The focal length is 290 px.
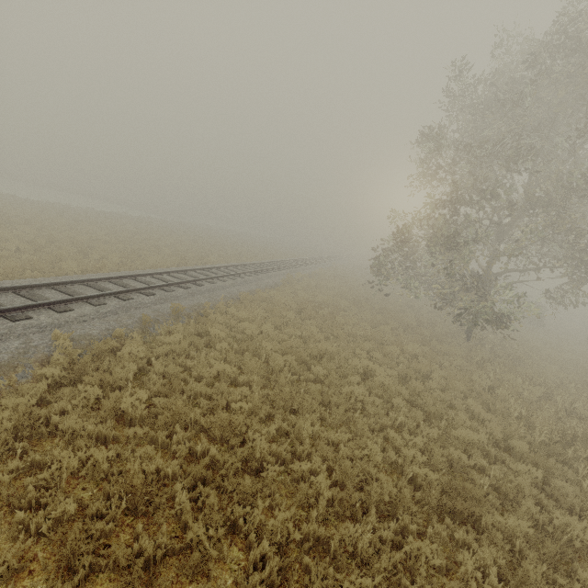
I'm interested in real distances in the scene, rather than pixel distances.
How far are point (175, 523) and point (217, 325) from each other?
23.3ft

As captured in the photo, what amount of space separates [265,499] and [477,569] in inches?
140

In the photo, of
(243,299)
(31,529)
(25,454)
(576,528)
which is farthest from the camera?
(243,299)

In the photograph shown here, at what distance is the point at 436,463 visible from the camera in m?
6.74

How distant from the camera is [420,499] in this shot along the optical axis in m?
5.81

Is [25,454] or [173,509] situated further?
[25,454]

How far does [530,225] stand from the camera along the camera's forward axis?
12281 mm

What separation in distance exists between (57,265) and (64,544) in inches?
519

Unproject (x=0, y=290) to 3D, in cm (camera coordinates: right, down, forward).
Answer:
(-861, -9, 862)

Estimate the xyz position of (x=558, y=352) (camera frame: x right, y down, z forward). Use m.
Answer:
(18.97, 4.19, 21.11)

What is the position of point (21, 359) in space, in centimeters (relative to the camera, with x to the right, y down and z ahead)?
(-597, 144, 645)

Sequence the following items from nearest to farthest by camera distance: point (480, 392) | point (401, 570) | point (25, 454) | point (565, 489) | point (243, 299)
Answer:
point (401, 570) → point (25, 454) → point (565, 489) → point (480, 392) → point (243, 299)

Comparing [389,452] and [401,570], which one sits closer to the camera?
[401,570]

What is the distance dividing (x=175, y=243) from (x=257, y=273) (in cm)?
1068

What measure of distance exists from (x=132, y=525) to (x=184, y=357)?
441 centimetres

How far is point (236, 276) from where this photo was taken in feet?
61.1

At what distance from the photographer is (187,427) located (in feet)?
20.9

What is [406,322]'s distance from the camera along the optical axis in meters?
19.0

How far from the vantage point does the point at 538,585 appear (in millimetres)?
4328

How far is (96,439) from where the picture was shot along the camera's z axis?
539cm

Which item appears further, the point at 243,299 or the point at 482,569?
the point at 243,299

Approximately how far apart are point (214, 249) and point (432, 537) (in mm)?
28253

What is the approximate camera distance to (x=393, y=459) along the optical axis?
652 cm
